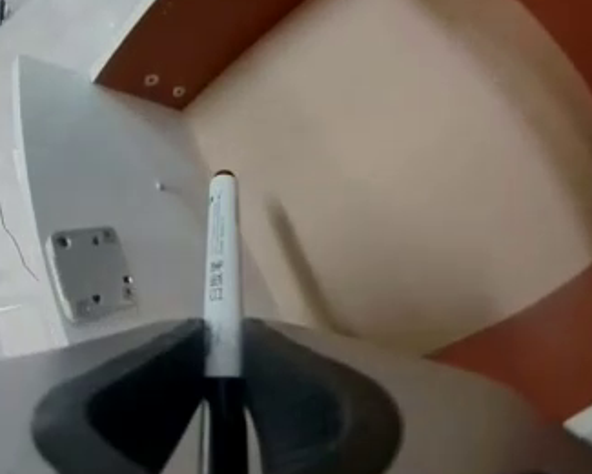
The surface at (4, 77) lies at a distance from the surface at (345, 152) of about one thousand five hundred one millimetres.
Seen from the camera, the surface at (4, 77) lies at a depth of six hundred forty-four millimetres.
The surface at (121, 93) and the surface at (181, 230) sit about one hundred seventeen millimetres from each other.
Looking through the camera, the surface at (121, 93) is about one hundred fifty-nine millimetres away.
The Euclidean distance from the surface at (4, 256) to the surface at (128, 103) measures nine hundred forty millimetres.
The difference in camera distance, the surface at (4, 256) minus the surface at (421, 42), is four hundred forty-two millimetres.
